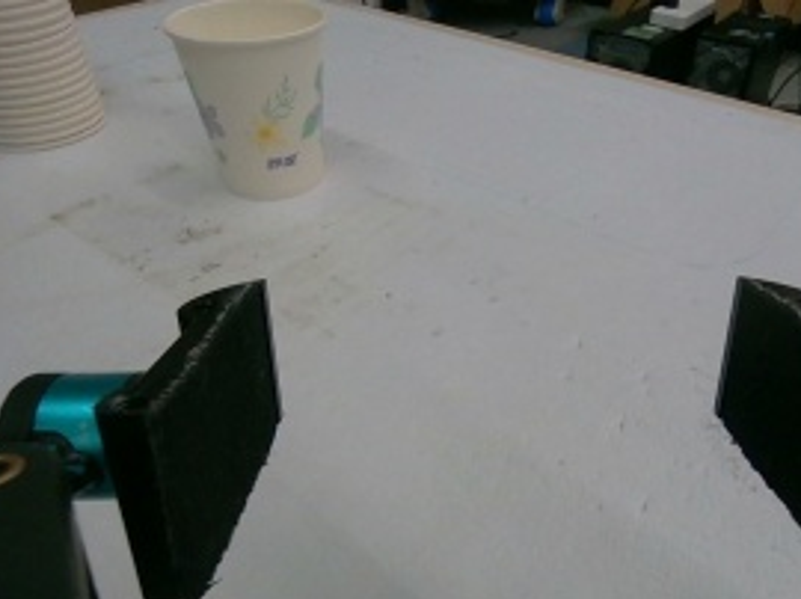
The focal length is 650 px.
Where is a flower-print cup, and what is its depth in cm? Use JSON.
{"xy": [244, 102], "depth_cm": 29.5}
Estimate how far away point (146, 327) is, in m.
0.256
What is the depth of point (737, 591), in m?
0.177
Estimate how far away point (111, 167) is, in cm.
35.8
